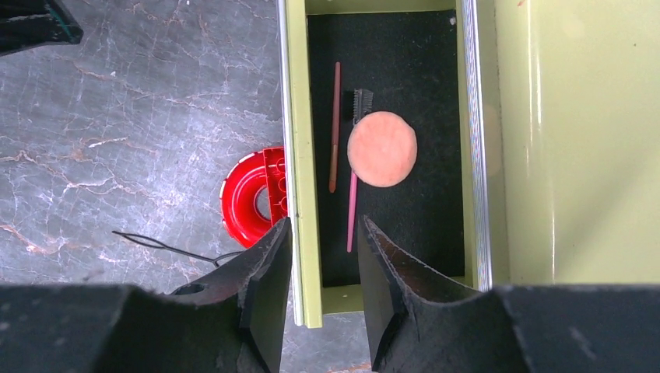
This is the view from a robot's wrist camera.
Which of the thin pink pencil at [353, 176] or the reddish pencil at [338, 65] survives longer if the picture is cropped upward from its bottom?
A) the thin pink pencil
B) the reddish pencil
B
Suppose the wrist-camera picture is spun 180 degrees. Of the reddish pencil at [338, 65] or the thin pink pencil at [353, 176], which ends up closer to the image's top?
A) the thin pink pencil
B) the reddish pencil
A
